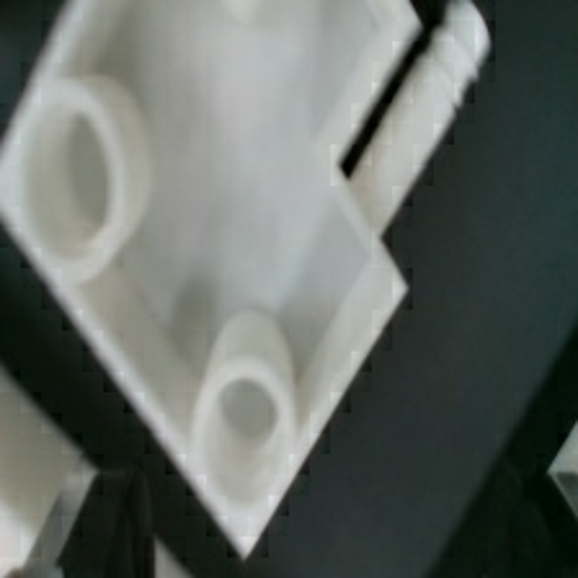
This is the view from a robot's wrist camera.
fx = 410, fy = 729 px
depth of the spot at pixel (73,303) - 122 millimeters
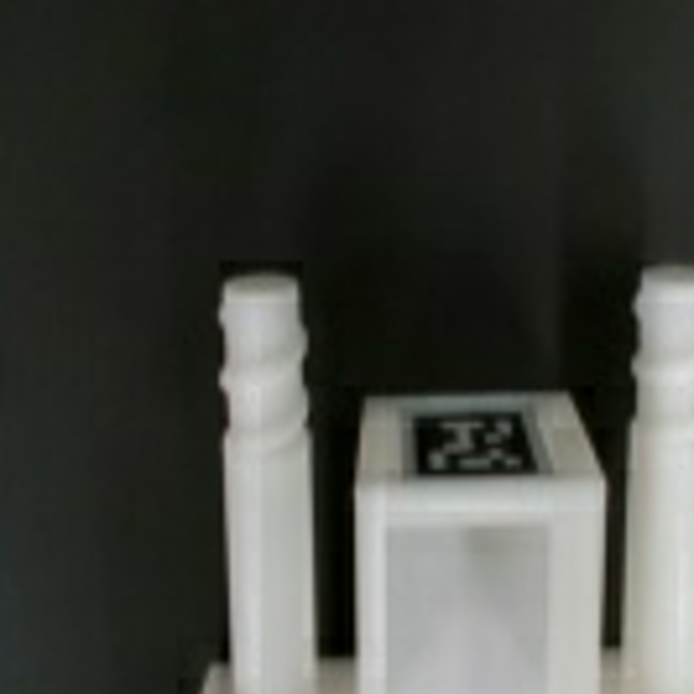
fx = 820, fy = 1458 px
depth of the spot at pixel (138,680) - 166 millimeters
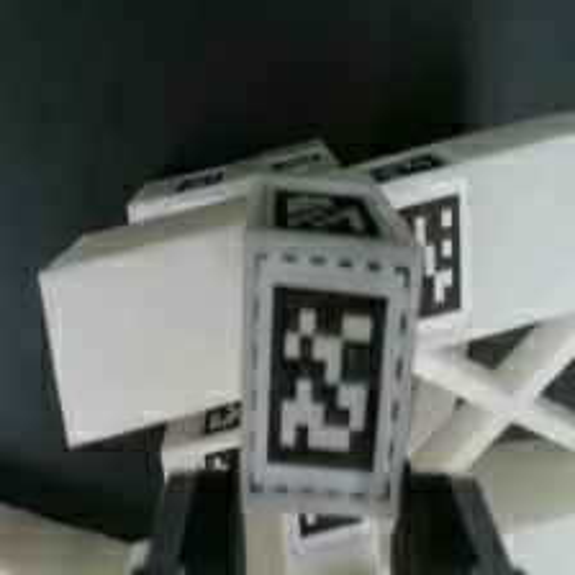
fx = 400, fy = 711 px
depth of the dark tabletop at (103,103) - 199 millimeters
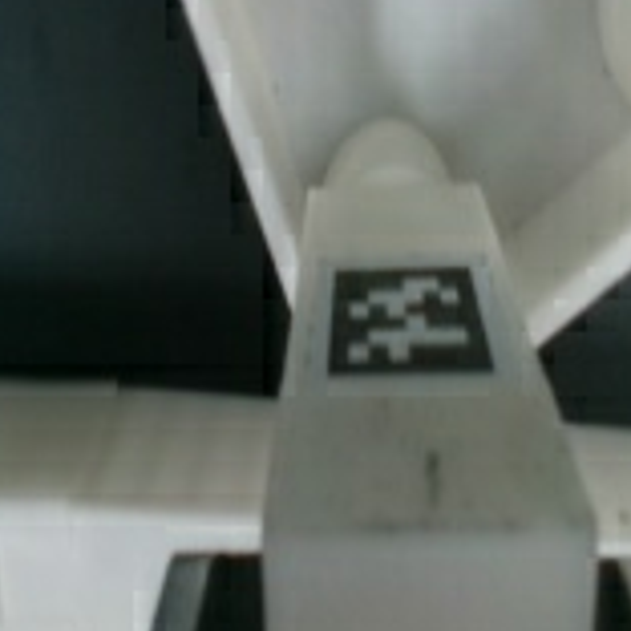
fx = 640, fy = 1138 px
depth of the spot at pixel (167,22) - 140 millimeters
